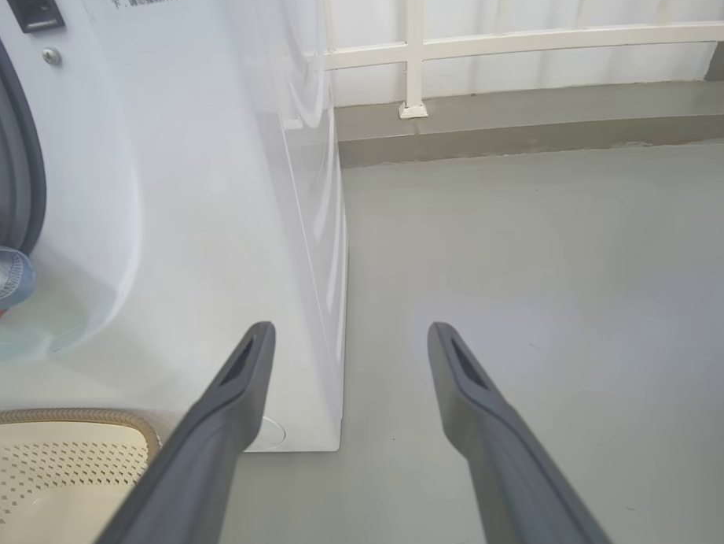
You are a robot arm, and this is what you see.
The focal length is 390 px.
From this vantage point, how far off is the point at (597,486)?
Roughly 40.2 cm from the viewpoint.
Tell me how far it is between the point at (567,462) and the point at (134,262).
I'd say 46.8 cm.
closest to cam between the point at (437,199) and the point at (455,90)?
Going with the point at (437,199).
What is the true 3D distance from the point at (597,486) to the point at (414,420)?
approx 19.9 cm
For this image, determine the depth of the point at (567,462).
About 42.2 cm from the camera.
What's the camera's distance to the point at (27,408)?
Roughly 36.9 cm.
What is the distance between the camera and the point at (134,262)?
It's roughly 24.2 cm from the lens.
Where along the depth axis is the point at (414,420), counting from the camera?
Depth: 47.4 cm.
